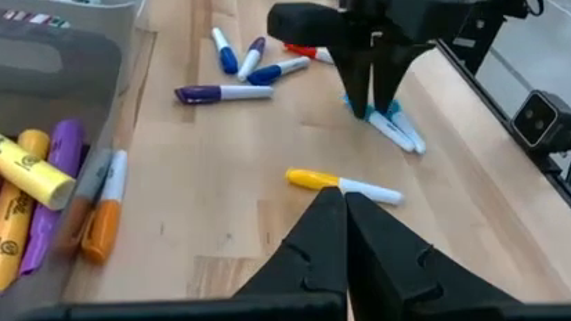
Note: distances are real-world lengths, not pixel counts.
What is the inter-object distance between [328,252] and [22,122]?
31.5cm

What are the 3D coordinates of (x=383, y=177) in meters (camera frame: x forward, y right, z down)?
(0.381, 0.084, 0.014)

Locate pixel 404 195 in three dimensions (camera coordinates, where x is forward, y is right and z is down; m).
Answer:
(0.368, 0.099, 0.029)

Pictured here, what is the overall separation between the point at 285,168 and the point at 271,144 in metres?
0.033

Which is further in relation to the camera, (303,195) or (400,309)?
(303,195)

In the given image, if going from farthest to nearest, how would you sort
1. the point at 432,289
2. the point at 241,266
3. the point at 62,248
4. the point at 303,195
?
the point at 303,195
the point at 241,266
the point at 62,248
the point at 432,289

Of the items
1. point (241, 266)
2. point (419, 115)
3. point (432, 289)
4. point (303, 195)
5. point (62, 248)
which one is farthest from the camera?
point (419, 115)

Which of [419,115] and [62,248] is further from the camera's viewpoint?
[419,115]

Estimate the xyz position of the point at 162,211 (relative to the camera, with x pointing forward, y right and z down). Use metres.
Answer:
(0.301, -0.080, 0.033)

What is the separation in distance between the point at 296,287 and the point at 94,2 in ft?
1.660

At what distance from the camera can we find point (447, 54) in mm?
647

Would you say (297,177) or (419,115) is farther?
(419,115)

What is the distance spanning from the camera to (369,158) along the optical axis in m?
0.401

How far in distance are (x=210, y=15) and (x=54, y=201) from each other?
15.17 inches

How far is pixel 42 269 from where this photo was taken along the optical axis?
0.188 m

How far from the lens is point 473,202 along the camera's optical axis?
380 mm

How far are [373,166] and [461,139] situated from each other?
0.437 ft

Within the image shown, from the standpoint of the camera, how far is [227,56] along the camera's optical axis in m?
0.474

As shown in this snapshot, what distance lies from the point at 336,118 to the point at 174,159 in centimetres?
17.1

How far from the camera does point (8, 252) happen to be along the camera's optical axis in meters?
0.232

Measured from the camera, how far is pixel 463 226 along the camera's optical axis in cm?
35.4

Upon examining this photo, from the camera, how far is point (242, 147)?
37.5 centimetres

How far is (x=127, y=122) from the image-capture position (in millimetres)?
368
